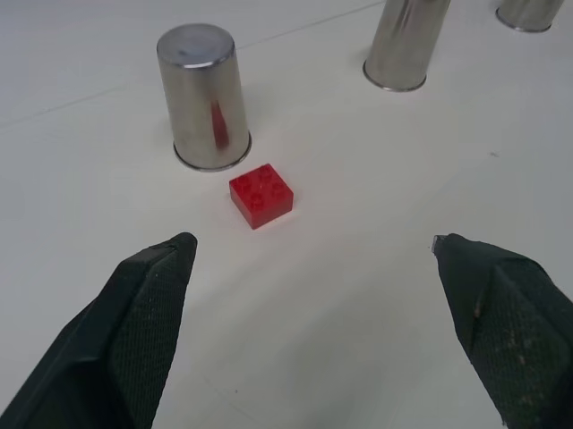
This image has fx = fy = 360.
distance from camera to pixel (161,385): 7.5 cm
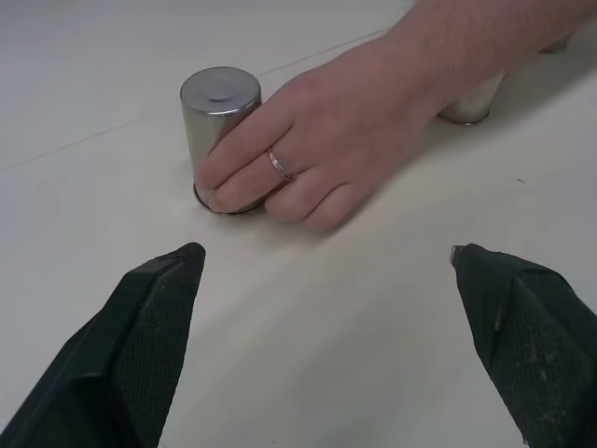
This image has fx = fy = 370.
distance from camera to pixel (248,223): 25.7 cm
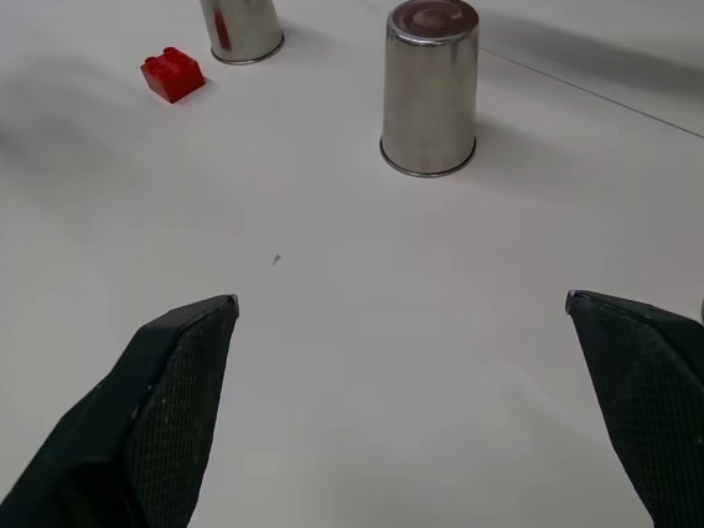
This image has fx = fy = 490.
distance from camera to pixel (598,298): 9.5 cm
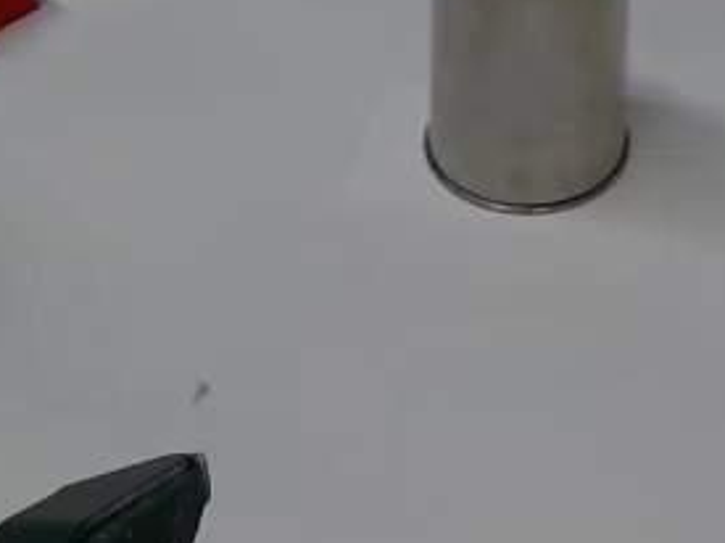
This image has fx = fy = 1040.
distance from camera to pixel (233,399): 24.9 cm
